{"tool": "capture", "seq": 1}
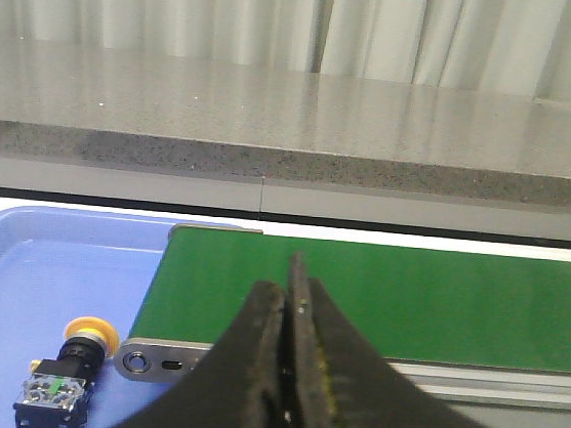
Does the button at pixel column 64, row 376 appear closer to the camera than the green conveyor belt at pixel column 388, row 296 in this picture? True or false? true
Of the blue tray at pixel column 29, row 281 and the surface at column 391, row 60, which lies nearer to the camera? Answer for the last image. Checking the blue tray at pixel column 29, row 281 against the surface at column 391, row 60, the one with less depth is the blue tray at pixel column 29, row 281.
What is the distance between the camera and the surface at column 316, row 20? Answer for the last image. The z-distance from the camera to the surface at column 316, row 20 is 101.3 cm.
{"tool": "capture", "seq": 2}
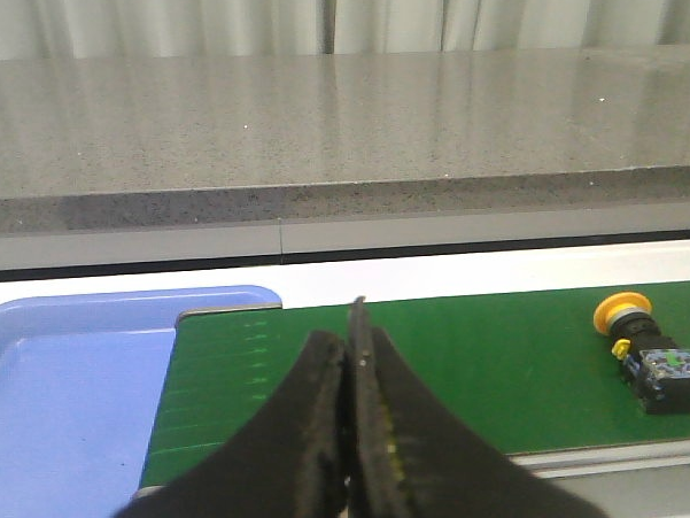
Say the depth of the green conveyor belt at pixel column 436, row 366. Seen from the camera, the green conveyor belt at pixel column 436, row 366 lies at a depth of 37.4 cm.
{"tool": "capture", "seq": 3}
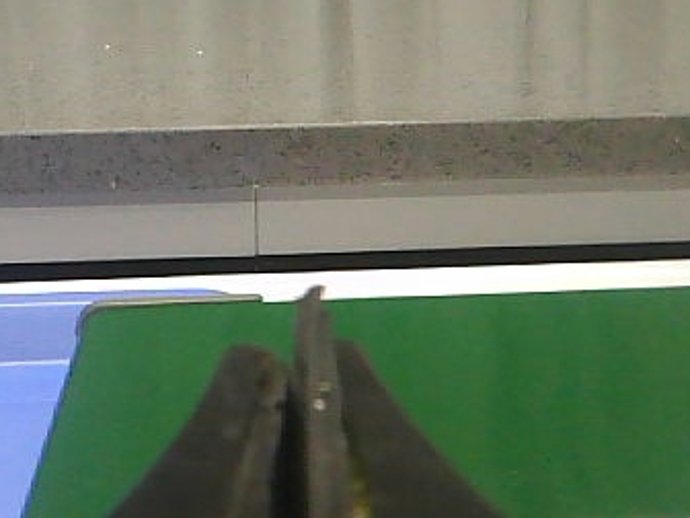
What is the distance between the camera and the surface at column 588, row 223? The distance between the camera and the surface at column 588, row 223 comes out to 61.7 cm.
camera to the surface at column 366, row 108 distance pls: Relative to the camera, the surface at column 366, row 108 sits at a depth of 60.2 cm.
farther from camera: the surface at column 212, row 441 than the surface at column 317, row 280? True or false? false
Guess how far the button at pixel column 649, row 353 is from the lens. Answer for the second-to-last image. The distance between the lens and the button at pixel column 649, row 353 is 35.0 cm.
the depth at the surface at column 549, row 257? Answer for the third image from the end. Seen from the camera, the surface at column 549, row 257 lies at a depth of 61.5 cm.
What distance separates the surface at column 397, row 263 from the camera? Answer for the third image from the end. Relative to the camera, the surface at column 397, row 263 sits at a depth of 40.9 cm.
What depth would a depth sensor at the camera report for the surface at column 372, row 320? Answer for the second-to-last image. From where the picture was taken, the surface at column 372, row 320 is about 41.4 cm away.
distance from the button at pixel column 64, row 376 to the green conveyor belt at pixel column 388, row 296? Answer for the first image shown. A string stretched from the button at pixel column 64, row 376 to the green conveyor belt at pixel column 388, row 296 would measure 21.8 cm.
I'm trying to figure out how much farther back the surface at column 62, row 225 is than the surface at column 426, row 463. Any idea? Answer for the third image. Seen from the camera, the surface at column 62, row 225 lies further off than the surface at column 426, row 463 by about 50.3 cm.
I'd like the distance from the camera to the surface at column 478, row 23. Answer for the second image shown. From the lens, the surface at column 478, row 23 is about 102.2 cm away.
